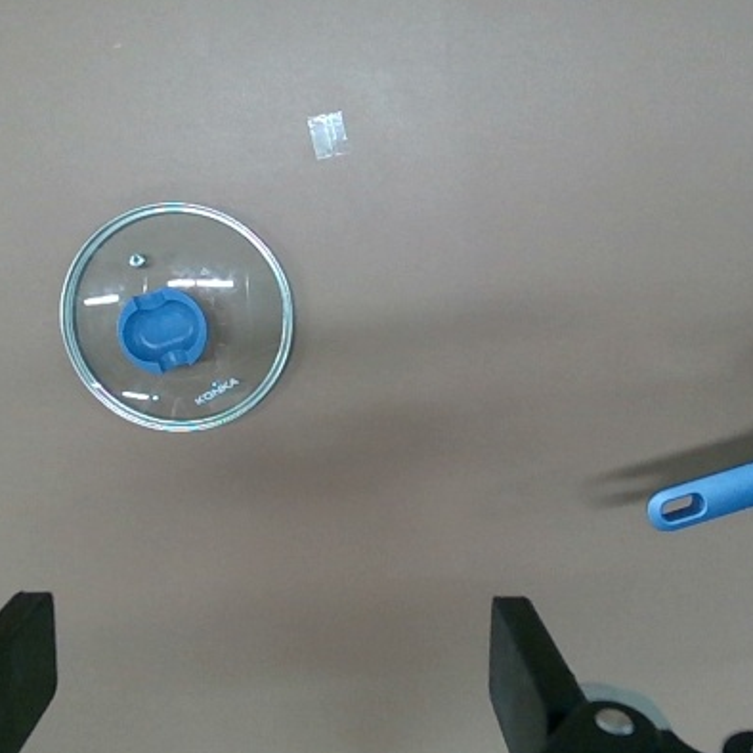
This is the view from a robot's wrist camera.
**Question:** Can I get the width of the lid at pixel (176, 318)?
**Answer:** 17.1cm

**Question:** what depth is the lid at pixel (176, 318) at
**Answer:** 51.9cm

